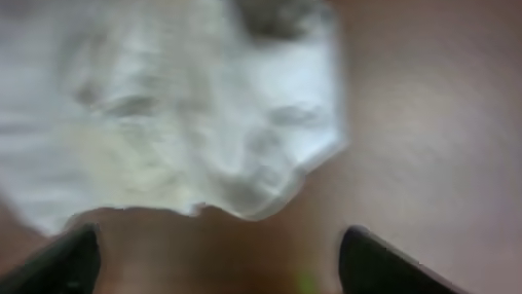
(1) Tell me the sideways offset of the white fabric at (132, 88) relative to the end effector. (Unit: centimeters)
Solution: Left 3.8 centimeters
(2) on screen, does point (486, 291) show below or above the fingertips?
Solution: Below
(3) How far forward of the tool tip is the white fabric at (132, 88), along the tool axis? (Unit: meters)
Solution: 0.064 meters
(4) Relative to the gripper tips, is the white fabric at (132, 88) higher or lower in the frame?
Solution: Higher
